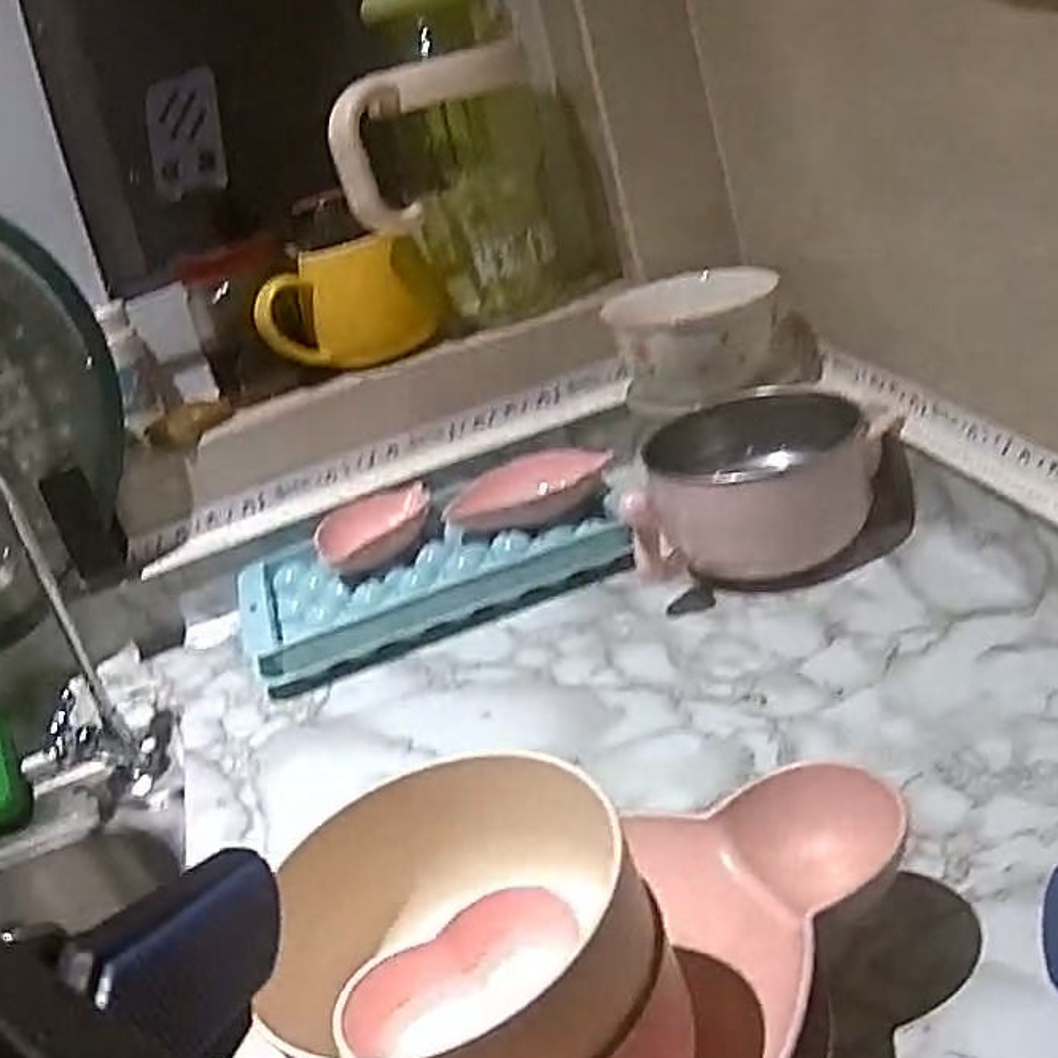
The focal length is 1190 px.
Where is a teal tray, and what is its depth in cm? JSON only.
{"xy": [306, 626], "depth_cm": 67.2}
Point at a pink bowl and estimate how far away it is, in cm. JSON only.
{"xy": [535, 489], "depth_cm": 71.0}
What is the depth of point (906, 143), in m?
0.559
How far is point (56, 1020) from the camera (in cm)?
7.3
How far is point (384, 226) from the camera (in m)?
0.701
